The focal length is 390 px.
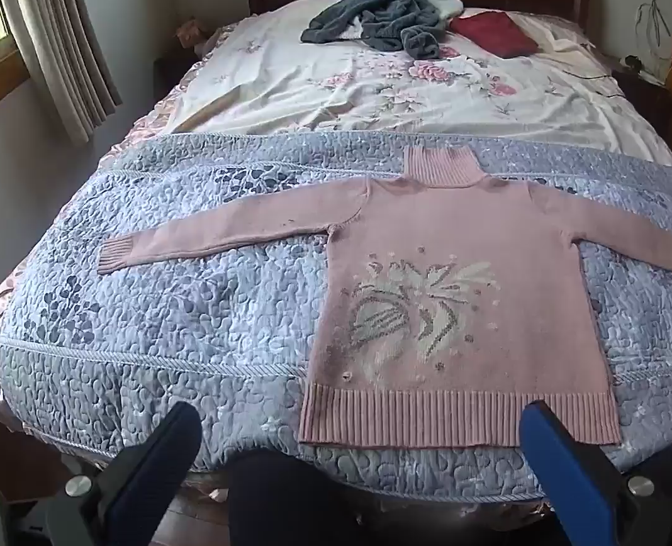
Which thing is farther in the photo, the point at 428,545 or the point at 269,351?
the point at 428,545

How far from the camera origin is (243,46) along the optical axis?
139.1 cm

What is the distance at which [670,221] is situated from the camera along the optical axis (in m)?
0.622

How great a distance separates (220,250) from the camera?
669 mm

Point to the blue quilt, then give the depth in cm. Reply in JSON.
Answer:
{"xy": [170, 315], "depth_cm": 56.8}

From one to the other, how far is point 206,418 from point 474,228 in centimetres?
54.4

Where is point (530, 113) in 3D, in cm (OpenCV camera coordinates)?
(55.4, -47.5, 95.5)

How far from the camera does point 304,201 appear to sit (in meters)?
0.747

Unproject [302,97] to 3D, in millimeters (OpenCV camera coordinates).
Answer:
(-104, -517, 1058)

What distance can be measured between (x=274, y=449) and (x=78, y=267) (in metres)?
0.535

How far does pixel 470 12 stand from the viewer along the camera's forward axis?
4.629 feet

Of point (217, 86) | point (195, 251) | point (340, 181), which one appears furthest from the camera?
point (217, 86)

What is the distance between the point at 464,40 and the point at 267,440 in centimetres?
158.7

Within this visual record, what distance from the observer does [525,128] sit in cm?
89.0

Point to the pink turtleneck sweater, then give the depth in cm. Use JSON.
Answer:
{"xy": [453, 302], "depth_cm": 55.9}

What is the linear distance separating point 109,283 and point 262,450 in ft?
1.388

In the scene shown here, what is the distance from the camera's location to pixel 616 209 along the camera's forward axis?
65.6 centimetres

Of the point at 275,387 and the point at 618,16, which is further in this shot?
the point at 618,16

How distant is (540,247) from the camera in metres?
0.613
